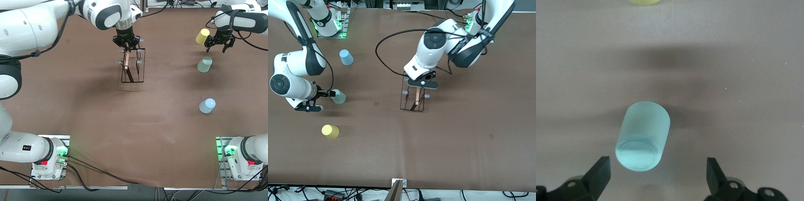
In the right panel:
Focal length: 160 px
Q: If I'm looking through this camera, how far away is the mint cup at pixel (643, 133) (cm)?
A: 20 cm
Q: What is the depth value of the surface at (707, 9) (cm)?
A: 21 cm
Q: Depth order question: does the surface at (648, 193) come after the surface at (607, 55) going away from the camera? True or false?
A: True
